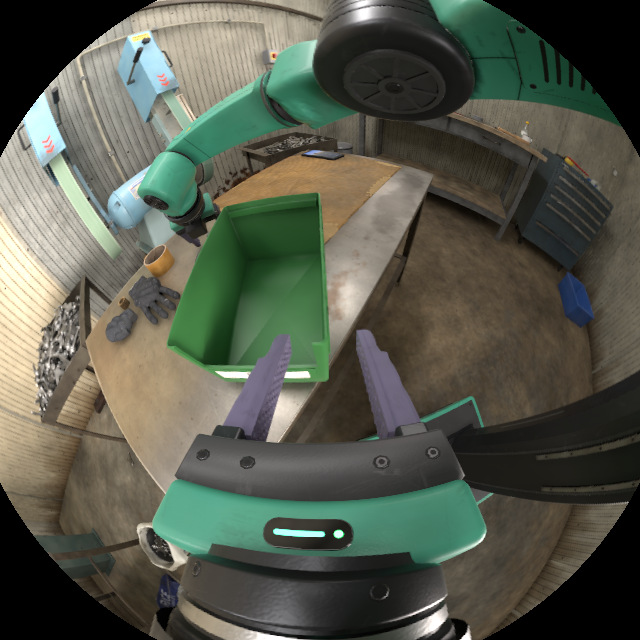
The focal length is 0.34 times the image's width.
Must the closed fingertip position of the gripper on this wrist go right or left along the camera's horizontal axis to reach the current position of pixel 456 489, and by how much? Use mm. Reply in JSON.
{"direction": "right", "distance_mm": 30}

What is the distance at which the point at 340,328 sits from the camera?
303 millimetres

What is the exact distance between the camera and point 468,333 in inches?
37.95

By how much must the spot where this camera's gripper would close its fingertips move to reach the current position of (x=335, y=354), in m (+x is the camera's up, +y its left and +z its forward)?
(-0.029, -0.018, 0.120)

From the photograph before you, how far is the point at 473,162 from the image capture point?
1.33 m

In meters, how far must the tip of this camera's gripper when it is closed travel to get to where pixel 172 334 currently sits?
0.14

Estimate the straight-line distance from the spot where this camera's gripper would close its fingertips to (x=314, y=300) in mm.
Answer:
165

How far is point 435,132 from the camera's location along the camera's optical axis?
4.301ft

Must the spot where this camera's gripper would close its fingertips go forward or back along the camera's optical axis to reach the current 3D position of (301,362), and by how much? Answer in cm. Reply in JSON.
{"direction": "forward", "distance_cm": 11.0}

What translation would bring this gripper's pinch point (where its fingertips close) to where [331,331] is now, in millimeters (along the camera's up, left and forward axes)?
(1, -13, 134)

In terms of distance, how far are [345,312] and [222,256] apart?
0.652 ft

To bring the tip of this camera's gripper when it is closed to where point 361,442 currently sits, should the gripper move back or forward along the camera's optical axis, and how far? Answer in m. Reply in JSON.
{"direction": "back", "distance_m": 0.112}

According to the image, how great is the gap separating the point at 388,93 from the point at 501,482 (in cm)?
65.9

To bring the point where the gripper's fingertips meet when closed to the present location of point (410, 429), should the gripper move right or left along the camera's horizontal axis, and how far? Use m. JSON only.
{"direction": "right", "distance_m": 0.030}

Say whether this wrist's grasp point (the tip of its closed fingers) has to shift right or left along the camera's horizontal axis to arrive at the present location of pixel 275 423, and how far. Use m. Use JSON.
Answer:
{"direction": "left", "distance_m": 0.058}

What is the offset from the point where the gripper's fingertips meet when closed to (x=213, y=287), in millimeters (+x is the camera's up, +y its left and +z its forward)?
(59, 142, 90)

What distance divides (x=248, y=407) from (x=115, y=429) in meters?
1.53

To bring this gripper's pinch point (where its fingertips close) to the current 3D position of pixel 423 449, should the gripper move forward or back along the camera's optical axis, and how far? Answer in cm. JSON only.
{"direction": "back", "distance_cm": 11.9}

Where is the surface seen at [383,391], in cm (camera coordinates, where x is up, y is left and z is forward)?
(-3.3, -2.9, 9.2)

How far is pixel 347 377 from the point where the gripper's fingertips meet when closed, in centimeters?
78.8
